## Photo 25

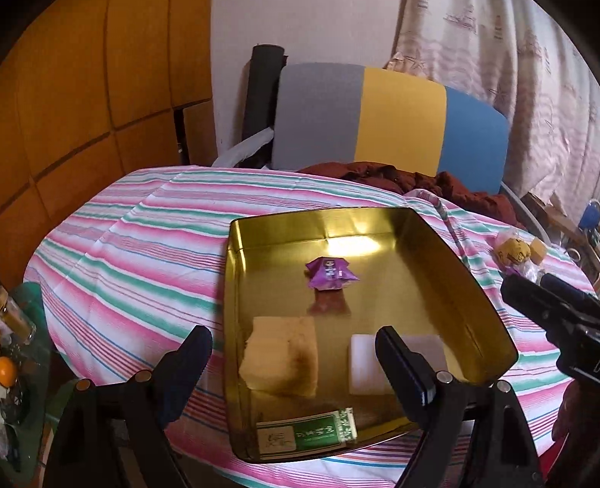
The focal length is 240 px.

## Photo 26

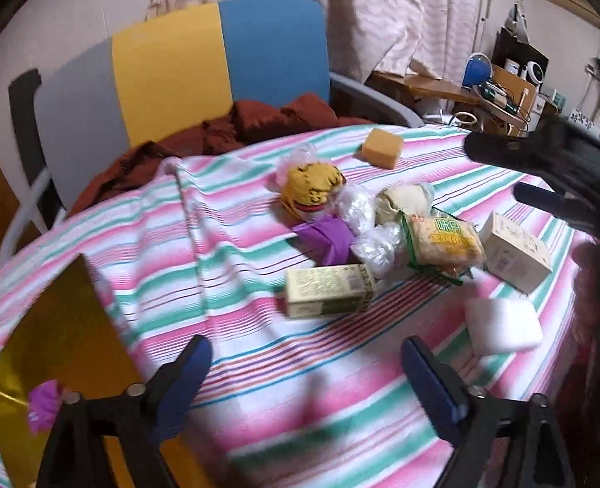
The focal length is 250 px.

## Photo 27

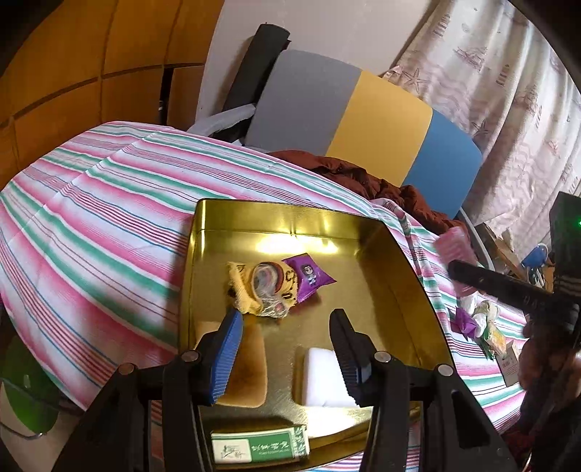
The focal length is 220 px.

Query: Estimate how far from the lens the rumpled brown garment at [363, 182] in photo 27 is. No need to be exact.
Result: I'd estimate 68 centimetres.
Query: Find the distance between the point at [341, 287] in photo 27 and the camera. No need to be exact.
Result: Roughly 28 centimetres.
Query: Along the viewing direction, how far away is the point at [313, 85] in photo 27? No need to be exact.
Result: The depth is 76 centimetres.
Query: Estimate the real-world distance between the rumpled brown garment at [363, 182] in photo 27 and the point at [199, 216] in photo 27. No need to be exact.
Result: Straight line: 59 centimetres.
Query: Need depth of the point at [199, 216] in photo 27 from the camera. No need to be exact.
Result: That's 25 centimetres.
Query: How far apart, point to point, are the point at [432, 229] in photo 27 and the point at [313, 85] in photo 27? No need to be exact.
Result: Straight line: 75 centimetres.
